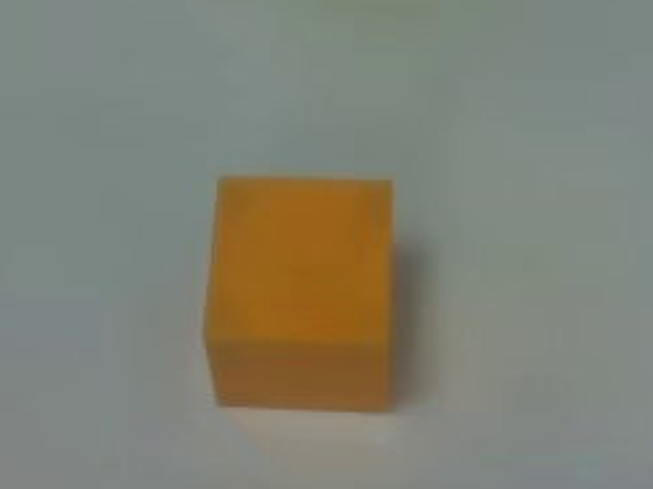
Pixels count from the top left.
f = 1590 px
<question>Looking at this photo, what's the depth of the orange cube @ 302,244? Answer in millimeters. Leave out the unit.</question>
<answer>357</answer>
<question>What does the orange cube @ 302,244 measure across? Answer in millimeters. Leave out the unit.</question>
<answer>40</answer>
